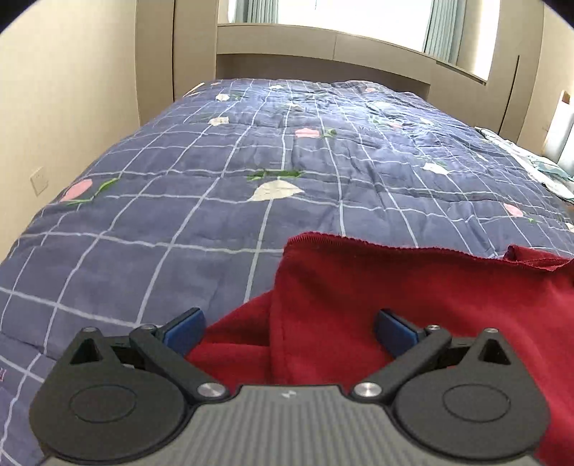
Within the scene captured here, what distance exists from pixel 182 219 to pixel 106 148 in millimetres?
1439

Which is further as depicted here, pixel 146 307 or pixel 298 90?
pixel 298 90

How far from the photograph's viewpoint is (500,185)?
369mm

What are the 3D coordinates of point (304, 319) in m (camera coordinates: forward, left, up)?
(0.136, -0.007, -0.037)

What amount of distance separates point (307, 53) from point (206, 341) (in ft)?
5.500

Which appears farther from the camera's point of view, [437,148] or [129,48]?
[129,48]

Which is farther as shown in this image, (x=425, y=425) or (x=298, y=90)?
(x=298, y=90)

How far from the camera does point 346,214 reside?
0.246 meters

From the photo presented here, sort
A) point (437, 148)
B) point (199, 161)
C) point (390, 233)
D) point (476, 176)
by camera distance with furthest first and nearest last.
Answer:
point (437, 148), point (476, 176), point (199, 161), point (390, 233)

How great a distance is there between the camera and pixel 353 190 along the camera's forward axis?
28.5 cm

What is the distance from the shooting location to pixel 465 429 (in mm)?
39

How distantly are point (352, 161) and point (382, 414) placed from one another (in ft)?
1.125

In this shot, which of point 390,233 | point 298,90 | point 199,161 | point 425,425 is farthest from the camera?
point 298,90

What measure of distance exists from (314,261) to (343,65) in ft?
5.780

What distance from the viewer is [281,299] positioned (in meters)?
0.141

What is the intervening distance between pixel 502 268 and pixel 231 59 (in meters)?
1.925

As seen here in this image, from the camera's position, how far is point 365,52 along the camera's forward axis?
1258 millimetres

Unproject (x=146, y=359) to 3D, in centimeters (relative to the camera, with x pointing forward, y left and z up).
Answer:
(7.3, 4.8, -3.7)

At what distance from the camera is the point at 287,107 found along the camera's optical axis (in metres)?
0.557

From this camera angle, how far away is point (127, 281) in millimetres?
159

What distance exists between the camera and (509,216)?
11.18 inches

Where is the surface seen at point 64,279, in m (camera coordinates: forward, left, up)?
(0.146, 0.172, -0.024)

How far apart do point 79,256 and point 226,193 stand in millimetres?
152
